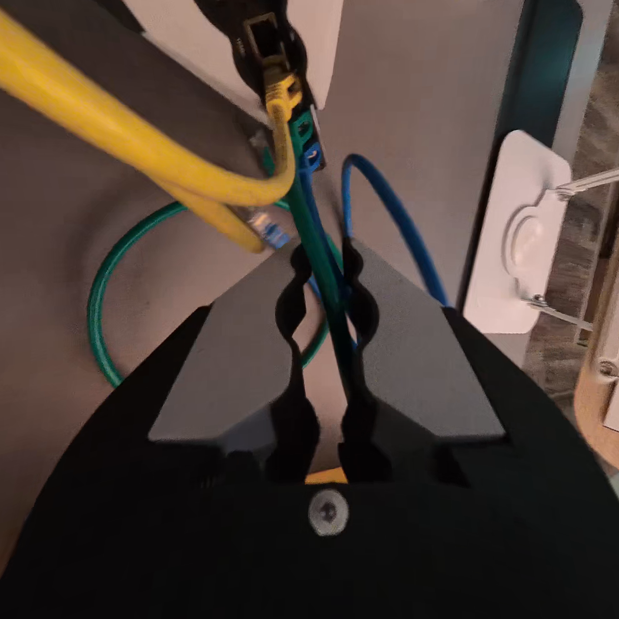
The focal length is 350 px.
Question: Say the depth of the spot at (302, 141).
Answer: Somewhere near 6 inches.

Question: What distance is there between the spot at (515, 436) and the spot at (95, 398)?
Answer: Around 9 inches.

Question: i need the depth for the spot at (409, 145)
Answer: Its depth is about 11 inches.

